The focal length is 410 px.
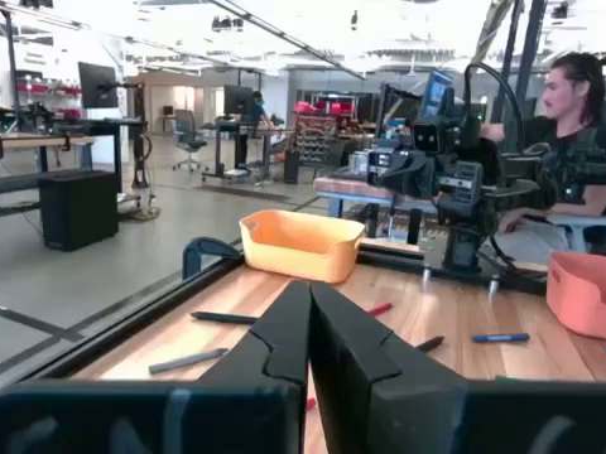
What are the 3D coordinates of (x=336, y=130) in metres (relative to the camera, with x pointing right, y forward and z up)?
(0.391, 4.950, 1.156)

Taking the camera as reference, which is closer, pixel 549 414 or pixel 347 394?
pixel 549 414

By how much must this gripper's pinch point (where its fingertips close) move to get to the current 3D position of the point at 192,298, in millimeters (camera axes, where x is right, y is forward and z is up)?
(-162, 468, -82)

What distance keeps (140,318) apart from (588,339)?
57.5 centimetres

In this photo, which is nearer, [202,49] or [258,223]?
[258,223]

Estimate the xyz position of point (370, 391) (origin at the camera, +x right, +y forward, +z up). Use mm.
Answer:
(10, 60, -24)

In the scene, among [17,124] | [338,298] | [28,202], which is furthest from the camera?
[28,202]

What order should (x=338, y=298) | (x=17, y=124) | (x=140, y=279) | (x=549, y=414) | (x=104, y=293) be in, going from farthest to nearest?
1. (x=17, y=124)
2. (x=140, y=279)
3. (x=104, y=293)
4. (x=338, y=298)
5. (x=549, y=414)

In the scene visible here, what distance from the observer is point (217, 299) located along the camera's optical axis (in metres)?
0.58

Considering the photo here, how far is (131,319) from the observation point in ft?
1.58

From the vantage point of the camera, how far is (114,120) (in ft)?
12.78

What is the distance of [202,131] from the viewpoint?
523.4 cm

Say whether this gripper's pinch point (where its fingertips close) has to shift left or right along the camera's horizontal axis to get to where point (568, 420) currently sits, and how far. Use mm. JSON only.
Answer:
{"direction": "right", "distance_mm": 21}

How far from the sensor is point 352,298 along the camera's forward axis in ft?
2.04

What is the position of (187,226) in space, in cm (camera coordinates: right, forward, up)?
(-113.4, 394.1, 0.6)

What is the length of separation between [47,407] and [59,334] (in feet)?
7.79

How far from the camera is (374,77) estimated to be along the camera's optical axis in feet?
16.27

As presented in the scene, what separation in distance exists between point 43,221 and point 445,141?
11.283ft

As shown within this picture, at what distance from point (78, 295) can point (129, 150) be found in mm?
2444

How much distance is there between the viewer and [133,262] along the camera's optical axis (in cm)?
298.7

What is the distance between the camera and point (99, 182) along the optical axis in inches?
132.24

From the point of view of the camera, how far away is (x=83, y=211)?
10.639 ft

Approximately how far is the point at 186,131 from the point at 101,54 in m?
1.25

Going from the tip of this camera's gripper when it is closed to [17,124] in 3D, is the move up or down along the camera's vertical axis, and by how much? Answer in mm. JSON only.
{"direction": "up", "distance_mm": 838}

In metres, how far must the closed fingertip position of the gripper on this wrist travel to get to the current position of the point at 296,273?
0.57

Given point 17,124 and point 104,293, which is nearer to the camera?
point 104,293

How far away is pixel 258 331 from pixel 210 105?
210.29 inches
